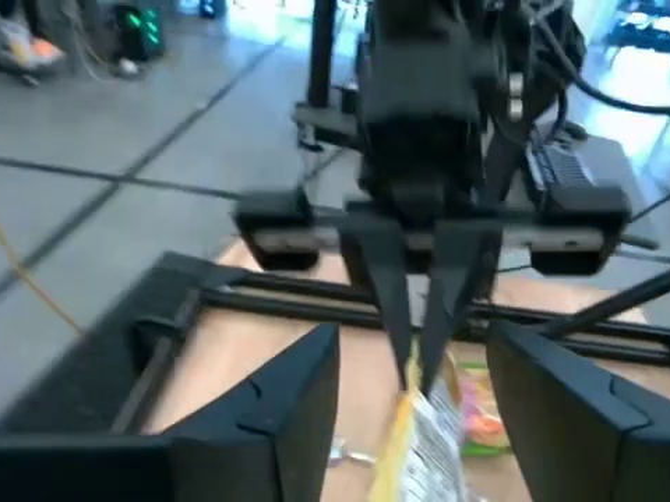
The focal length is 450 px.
3D dist the point at <134, 255> to the point at <607, 186>:
7 ft
3D dist the packet near <427, 439> to the point at <91, 119>:
12 ft
3D dist the point at <38, 78> to the point at <94, 154>:
5 ft
3D dist the point at <432, 73> to the point at <180, 78>:
15 ft
the point at <134, 255> distance from lens:
7 ft
estimated depth of the point at <38, 78>:
13 ft
the point at <94, 154> or the packet near <427, 439> farther away:
The point at <94, 154>
the point at <180, 78> z-depth:
14 ft
